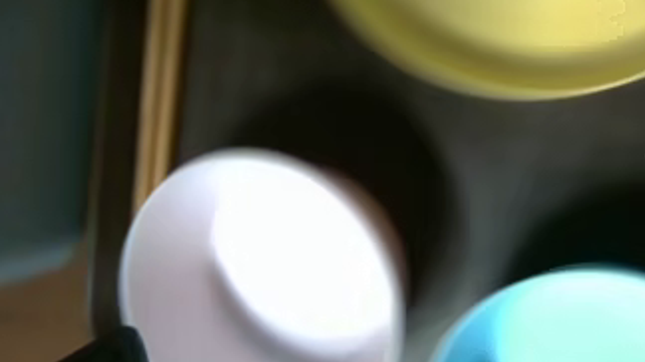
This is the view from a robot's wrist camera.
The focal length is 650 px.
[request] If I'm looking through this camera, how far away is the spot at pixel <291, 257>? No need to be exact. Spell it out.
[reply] twenty-nine centimetres
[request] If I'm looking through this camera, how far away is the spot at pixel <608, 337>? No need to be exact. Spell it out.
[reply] twenty-four centimetres
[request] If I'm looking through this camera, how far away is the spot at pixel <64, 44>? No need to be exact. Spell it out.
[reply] thirty-one centimetres
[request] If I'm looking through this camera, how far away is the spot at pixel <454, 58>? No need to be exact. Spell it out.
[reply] twenty-five centimetres
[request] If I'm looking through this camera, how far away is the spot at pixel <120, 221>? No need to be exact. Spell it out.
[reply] thirty-three centimetres
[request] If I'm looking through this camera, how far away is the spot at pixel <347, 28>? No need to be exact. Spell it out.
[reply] twenty-seven centimetres
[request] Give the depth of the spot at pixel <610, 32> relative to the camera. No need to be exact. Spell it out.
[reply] twenty-two centimetres
